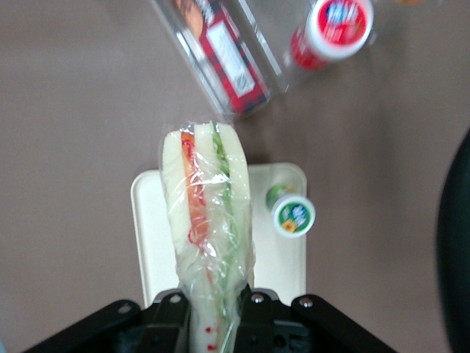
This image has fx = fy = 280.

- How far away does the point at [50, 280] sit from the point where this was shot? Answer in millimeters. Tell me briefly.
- About 460 mm.
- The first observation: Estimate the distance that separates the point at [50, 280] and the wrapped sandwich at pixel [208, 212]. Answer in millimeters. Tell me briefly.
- Around 451 mm, point to point.
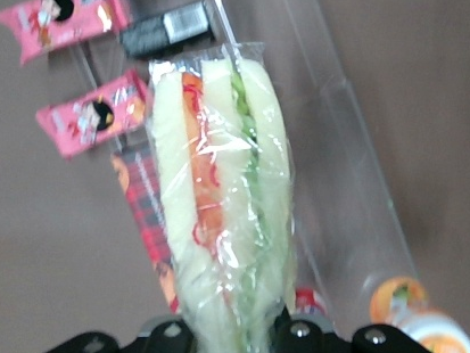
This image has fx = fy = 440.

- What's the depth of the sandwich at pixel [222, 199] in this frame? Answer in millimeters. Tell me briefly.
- 150 mm.
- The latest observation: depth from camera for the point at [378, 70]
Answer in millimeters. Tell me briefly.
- Looks like 478 mm.
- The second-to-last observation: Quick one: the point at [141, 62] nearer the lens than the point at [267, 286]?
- Yes
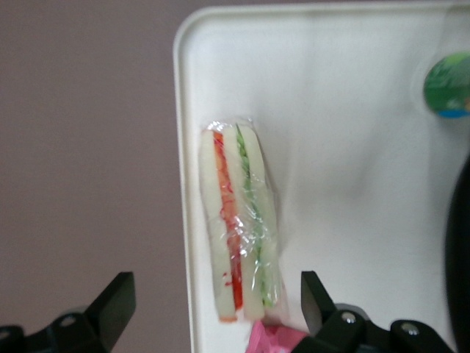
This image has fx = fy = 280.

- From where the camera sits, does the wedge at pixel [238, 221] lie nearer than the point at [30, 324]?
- Yes
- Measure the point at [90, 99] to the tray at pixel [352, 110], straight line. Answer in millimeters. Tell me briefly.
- 235 mm or so.
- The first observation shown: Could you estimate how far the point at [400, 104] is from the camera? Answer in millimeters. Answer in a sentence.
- That's 431 mm.
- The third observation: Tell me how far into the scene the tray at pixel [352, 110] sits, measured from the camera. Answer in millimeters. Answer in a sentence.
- Its depth is about 241 mm.
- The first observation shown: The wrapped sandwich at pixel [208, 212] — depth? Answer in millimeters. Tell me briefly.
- Looks like 151 mm.
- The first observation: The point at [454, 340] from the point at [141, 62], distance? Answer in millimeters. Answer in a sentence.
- The distance is about 446 mm.
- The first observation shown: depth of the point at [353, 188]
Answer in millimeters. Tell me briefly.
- Depth: 453 mm.
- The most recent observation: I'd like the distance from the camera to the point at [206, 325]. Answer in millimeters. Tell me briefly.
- Estimated at 307 mm.
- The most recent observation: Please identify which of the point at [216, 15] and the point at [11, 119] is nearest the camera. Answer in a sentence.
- The point at [216, 15] is closer.
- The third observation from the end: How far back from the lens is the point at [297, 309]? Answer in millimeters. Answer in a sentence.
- The point at [297, 309] sits about 103 mm away.
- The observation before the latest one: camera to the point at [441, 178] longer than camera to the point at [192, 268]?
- Yes
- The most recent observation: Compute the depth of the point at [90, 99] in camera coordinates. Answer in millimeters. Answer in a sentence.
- Its depth is about 259 mm.
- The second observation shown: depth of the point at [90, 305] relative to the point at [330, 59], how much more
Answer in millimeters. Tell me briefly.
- Estimated 78 mm.
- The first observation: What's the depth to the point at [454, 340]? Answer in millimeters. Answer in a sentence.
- It's about 189 mm away.
